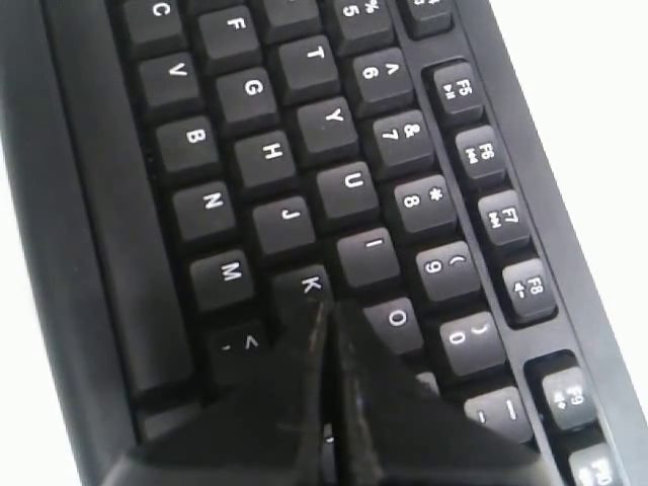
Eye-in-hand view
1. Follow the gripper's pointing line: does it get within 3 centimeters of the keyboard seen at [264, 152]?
No.
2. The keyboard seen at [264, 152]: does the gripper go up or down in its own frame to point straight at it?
Up.
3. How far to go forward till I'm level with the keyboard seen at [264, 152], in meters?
About 0.035 meters.
